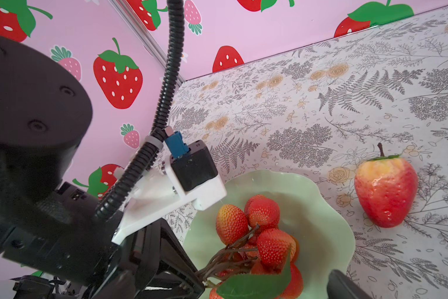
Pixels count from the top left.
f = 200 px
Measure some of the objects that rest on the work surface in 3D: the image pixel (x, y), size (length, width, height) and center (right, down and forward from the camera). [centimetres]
red artificial strawberry: [386, 187]; [6.1, 5.9, 5.2]; [19.0, 4.9, 22.3] cm

